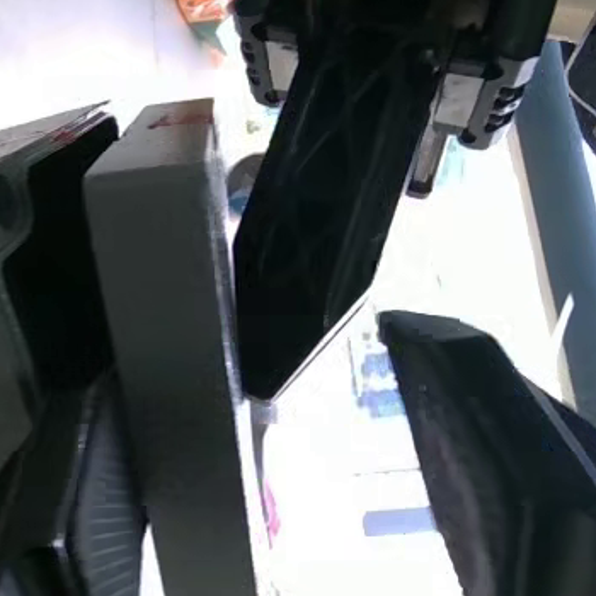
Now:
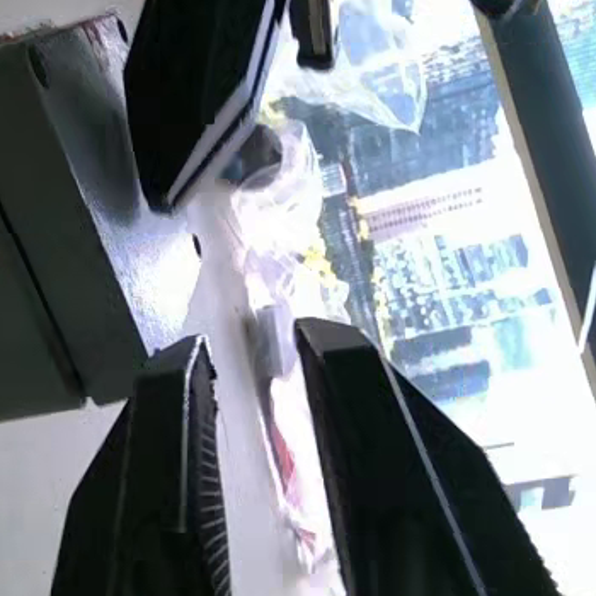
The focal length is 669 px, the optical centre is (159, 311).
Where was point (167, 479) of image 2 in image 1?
on the gripper
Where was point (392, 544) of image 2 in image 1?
on the gripper
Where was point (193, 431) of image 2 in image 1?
on the gripper
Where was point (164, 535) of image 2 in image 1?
on the gripper
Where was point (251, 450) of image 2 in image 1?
hidden
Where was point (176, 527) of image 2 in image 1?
on the gripper
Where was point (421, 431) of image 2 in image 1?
on the gripper
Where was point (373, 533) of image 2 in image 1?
on the gripper
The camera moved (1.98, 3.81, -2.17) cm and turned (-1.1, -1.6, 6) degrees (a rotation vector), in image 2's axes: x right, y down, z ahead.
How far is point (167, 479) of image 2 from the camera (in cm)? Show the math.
Same point in image 1: it moves with the camera, so can't triangulate
Depth ≈ 6.8 cm
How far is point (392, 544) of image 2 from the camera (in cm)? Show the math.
Same point in image 1: it moves with the camera, so can't triangulate
Depth ≈ 6.2 cm
